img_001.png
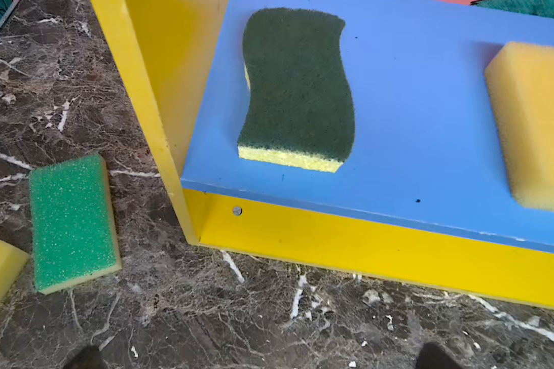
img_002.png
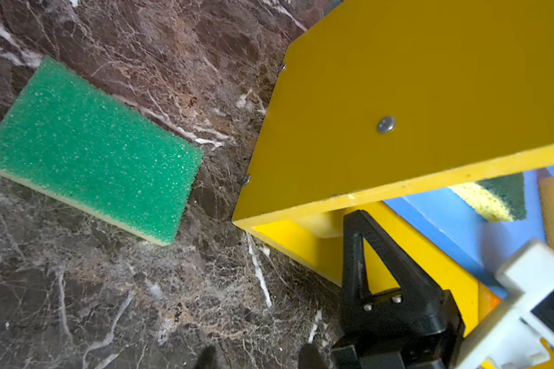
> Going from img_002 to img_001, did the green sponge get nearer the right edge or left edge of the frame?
right edge
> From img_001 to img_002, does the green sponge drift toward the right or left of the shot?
left
